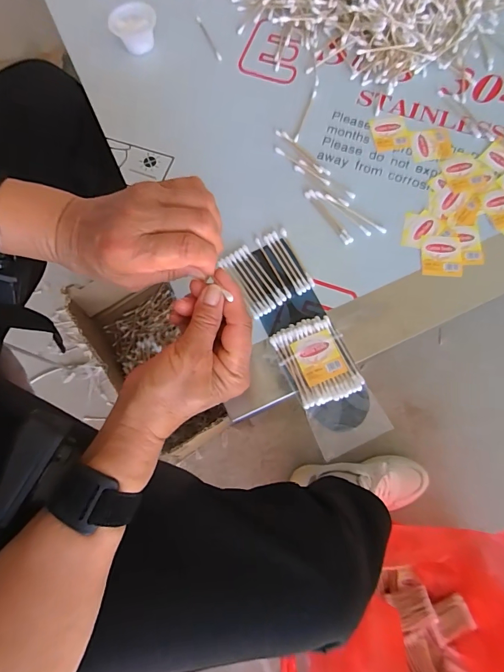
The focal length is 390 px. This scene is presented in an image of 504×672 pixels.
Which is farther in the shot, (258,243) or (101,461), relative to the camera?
(258,243)

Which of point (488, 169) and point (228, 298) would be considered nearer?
point (228, 298)

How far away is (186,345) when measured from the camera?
0.888ft

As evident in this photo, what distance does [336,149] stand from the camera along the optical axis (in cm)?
43.3

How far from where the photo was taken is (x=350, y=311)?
379mm

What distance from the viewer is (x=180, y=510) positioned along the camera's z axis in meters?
0.326

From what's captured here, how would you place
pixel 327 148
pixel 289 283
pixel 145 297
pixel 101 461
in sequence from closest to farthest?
pixel 101 461 < pixel 289 283 < pixel 327 148 < pixel 145 297

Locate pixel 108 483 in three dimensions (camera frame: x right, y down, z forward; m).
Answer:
(-0.091, 0.094, 0.249)

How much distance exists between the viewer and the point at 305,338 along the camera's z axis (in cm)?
36.4

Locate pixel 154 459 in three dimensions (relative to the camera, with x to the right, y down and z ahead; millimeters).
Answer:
(-67, 85, 271)

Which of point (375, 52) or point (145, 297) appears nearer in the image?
point (375, 52)

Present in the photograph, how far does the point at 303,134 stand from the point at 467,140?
0.587 ft

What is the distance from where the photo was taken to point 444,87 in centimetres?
45.0

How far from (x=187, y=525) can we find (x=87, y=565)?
94 mm

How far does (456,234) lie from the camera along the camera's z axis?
15.79 inches

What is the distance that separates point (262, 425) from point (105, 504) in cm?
56.8

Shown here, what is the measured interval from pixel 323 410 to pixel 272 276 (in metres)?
0.139

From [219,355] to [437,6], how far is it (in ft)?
1.602

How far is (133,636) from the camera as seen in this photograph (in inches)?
11.21

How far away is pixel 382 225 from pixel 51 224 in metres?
0.306

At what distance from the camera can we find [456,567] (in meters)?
0.660

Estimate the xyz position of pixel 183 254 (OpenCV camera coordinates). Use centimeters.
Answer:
(-4.4, -5.2, 25.0)

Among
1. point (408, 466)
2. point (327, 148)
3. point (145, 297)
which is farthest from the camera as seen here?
point (145, 297)
